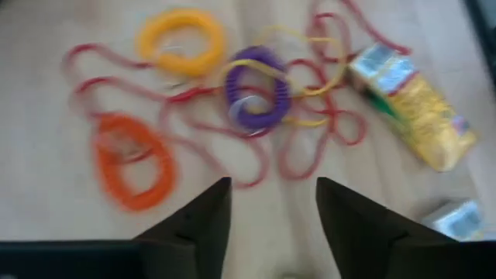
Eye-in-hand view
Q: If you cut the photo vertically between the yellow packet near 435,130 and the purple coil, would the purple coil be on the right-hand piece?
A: no
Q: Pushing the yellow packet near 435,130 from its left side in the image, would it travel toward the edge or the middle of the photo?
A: the edge
